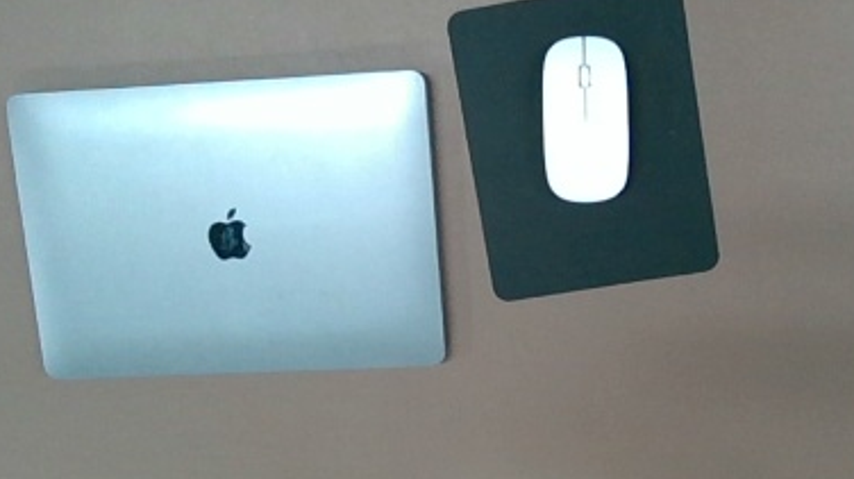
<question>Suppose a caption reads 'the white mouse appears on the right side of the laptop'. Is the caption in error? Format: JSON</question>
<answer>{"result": "no"}</answer>
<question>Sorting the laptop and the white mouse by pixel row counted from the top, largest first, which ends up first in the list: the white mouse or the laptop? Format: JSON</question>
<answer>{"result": "the laptop"}</answer>
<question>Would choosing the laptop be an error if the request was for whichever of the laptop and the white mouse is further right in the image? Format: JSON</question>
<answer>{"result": "yes"}</answer>
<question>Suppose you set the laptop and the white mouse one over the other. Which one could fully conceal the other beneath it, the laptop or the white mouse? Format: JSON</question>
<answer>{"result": "the laptop"}</answer>
